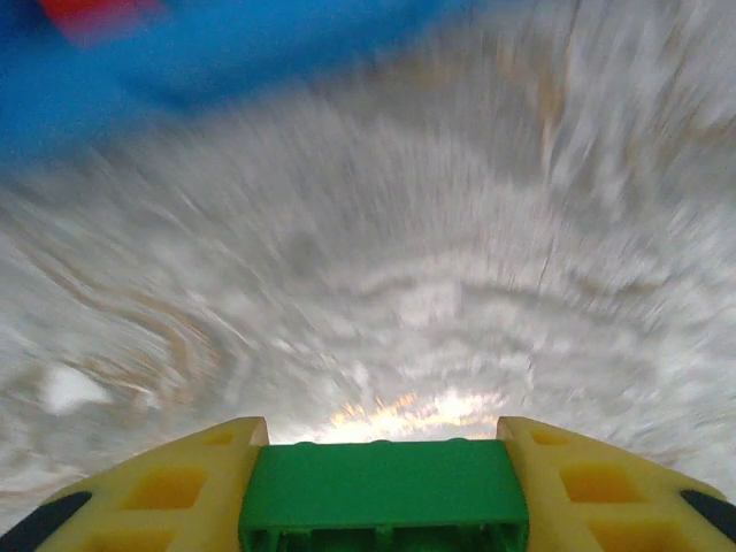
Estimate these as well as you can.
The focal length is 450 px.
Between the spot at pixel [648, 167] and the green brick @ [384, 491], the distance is 15.3 centimetres.
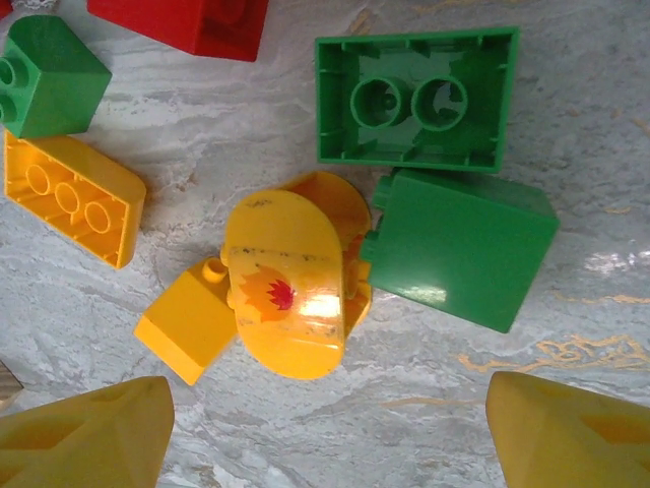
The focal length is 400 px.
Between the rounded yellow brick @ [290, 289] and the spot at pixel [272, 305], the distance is 1.0 centimetres.
